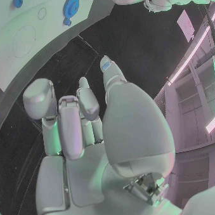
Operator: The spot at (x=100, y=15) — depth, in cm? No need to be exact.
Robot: 41 centimetres
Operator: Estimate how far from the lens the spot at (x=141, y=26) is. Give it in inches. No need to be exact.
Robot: 27 inches
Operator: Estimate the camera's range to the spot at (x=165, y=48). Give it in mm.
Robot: 767 millimetres
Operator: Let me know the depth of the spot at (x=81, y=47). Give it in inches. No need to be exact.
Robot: 30 inches
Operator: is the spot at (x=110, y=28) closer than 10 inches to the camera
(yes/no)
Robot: no
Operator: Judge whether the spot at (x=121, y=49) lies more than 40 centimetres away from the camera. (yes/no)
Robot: yes
